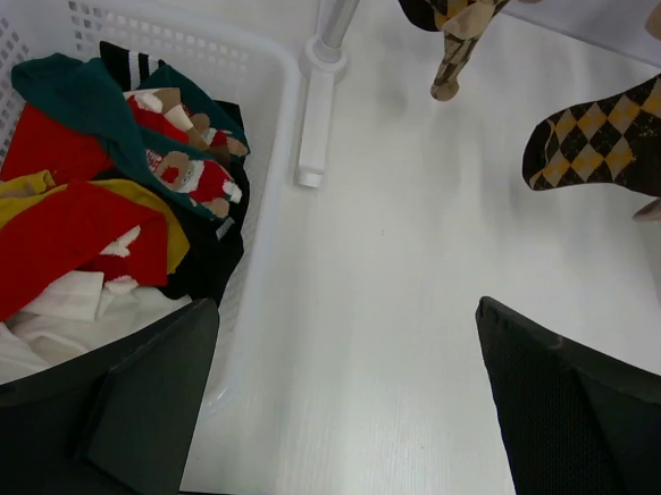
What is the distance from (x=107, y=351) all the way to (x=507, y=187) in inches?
22.02

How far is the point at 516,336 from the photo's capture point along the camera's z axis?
11.3cm

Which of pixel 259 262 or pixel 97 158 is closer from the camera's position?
pixel 259 262

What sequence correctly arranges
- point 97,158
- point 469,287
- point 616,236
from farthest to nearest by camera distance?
point 616,236 → point 469,287 → point 97,158

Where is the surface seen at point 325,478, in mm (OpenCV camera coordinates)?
(-5, 209, 398)

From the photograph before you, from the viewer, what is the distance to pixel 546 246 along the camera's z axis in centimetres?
55.5

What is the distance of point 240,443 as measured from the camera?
39.1 centimetres

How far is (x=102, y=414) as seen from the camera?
0.271ft

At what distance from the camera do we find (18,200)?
37.2 centimetres

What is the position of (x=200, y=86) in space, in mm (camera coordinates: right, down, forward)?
(-133, -164, 456)

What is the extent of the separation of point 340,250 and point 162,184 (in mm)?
197

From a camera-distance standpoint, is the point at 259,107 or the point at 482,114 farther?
the point at 482,114

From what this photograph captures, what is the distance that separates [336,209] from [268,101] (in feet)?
0.44

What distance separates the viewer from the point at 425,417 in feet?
1.44

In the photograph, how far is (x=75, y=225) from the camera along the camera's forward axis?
0.36m

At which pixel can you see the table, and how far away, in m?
[391,240], 0.502 m

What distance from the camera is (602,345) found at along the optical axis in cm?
52.4

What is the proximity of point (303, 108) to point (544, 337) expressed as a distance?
0.47 m
